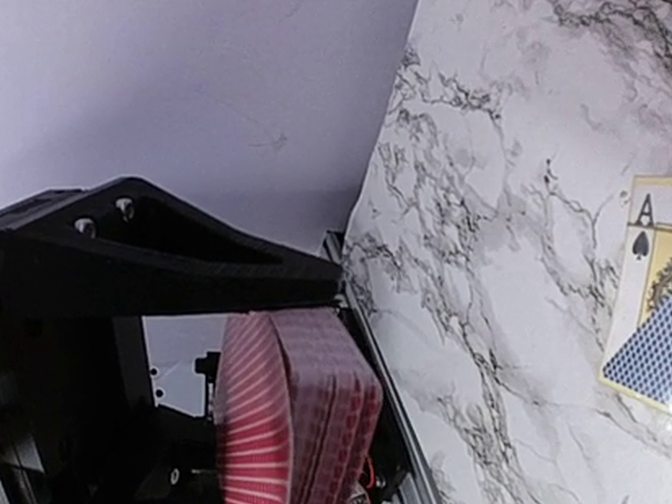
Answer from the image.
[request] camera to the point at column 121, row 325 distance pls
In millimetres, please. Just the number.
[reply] 168
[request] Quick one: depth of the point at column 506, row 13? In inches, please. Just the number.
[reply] 13.8
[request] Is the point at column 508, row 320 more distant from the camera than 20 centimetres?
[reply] Yep
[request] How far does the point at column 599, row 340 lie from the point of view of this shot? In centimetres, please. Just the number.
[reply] 25.3
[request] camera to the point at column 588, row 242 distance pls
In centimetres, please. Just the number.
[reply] 26.9
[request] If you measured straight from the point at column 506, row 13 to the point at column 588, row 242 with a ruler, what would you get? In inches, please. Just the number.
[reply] 6.9
